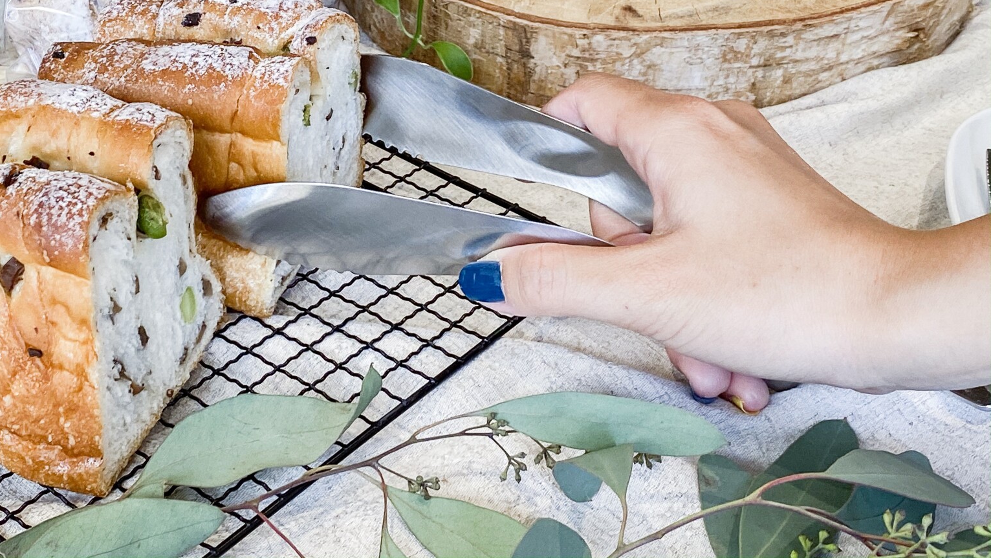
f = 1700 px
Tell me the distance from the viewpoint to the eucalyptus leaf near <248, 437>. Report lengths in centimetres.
46.4 centimetres.
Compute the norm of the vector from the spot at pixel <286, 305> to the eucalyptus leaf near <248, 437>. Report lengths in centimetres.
7.8 centimetres.
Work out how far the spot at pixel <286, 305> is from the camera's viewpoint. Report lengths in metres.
0.537 metres.
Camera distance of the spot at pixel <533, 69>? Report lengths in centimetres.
63.3 centimetres.
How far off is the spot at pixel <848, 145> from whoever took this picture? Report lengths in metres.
0.619 metres.
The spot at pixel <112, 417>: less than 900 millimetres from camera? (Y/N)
Y.
